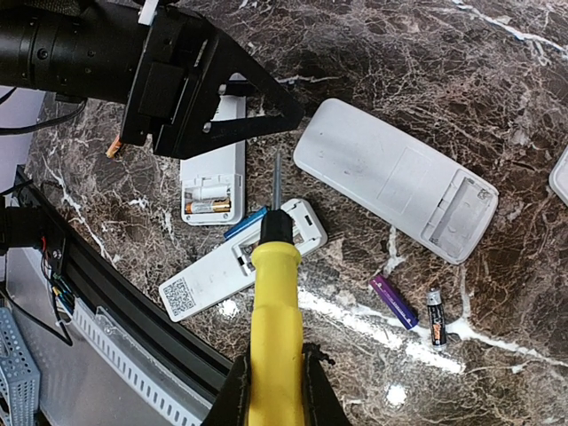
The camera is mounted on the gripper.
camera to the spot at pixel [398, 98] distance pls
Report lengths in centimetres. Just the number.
18.8
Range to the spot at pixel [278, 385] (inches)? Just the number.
2.9
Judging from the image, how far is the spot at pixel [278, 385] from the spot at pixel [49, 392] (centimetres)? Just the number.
63.1
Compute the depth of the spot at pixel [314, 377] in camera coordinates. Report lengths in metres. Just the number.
0.073
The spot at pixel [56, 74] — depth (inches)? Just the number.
4.4
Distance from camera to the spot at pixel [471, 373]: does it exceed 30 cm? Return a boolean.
False
